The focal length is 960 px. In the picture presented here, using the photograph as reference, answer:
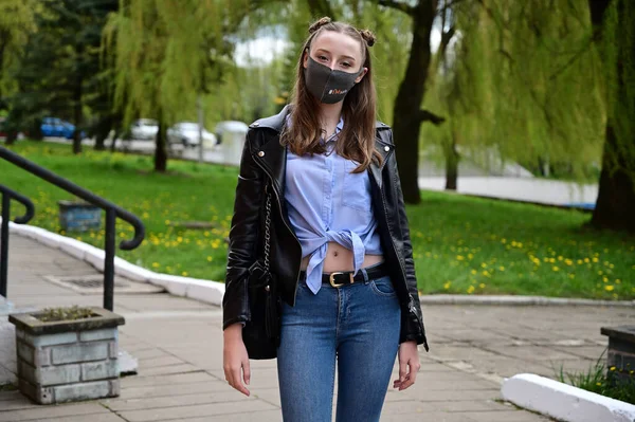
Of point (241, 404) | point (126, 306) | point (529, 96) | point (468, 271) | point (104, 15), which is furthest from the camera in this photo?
point (104, 15)

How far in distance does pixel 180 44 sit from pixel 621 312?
9.86m

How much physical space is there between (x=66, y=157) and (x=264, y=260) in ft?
89.9

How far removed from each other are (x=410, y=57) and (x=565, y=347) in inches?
489

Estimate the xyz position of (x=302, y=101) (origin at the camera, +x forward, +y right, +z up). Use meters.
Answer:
(3.05, -0.05, 0.35)

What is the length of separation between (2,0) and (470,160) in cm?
1904

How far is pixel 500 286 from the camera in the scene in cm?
1053

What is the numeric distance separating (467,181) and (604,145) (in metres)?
26.3

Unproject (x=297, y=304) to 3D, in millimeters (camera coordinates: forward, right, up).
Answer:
(2883, -59, -280)

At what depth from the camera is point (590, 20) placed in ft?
49.3

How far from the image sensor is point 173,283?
9734 mm

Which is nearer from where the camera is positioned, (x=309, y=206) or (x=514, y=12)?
(x=309, y=206)

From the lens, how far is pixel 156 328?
772cm

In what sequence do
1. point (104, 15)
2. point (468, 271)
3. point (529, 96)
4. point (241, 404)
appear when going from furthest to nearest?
point (104, 15) > point (529, 96) > point (468, 271) > point (241, 404)

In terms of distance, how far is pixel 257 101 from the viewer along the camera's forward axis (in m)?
22.3

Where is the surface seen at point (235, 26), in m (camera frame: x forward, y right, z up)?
(18.84, -1.61, 3.62)

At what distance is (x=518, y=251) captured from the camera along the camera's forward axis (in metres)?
13.5

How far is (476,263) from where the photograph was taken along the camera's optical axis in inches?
468

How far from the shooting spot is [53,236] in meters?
12.6

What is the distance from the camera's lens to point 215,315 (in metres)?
8.48

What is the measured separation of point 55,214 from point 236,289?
13246 mm

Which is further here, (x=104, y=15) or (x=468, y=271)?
(x=104, y=15)

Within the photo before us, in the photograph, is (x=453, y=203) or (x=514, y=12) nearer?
(x=514, y=12)
